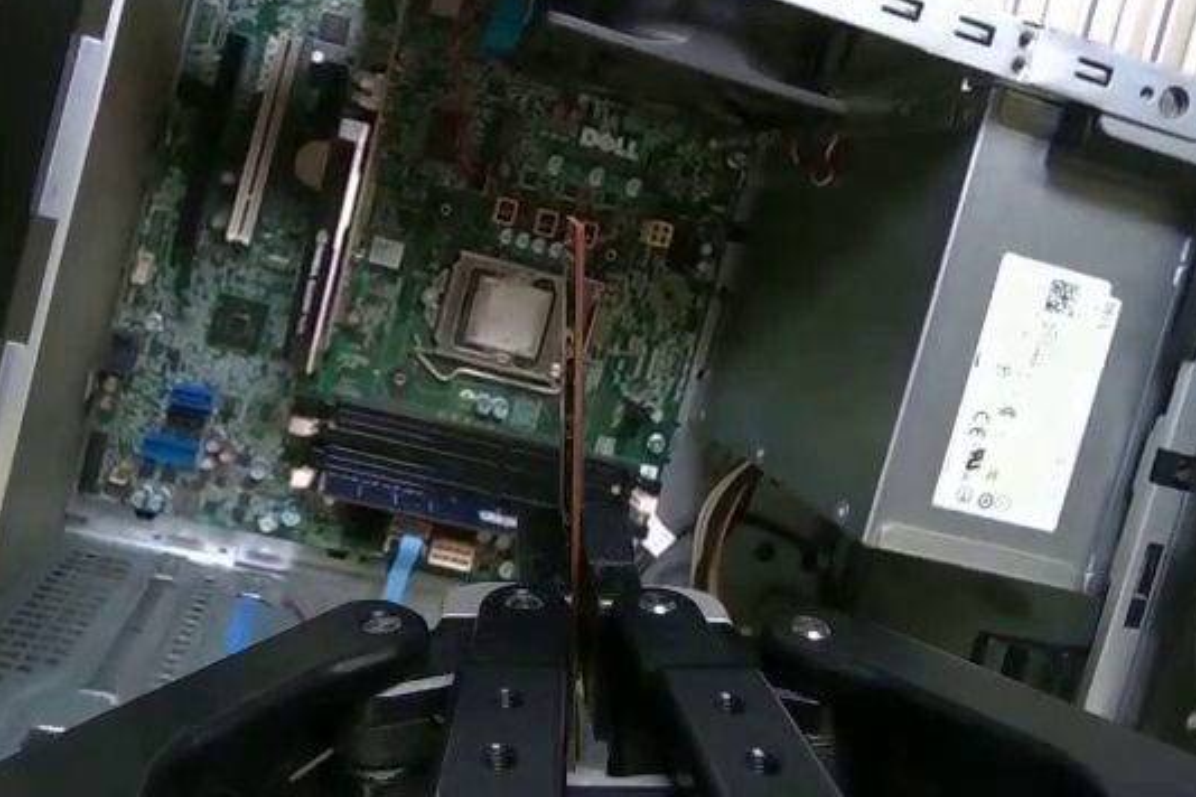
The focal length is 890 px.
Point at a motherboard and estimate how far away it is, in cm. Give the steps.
Location: (417, 113)
Edge pixels: (145, 201), (702, 347)
Size in pixels = √((702 - 145)² + (347 - 201)²) = 576 px
Real size ≈ 24.8 cm
Distance from the camera = focal length · real size / size in pixels = 890 · 24.8 / 576 = 38.3 cm
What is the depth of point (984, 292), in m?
0.259
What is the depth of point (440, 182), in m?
0.378
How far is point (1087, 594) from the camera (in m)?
0.273
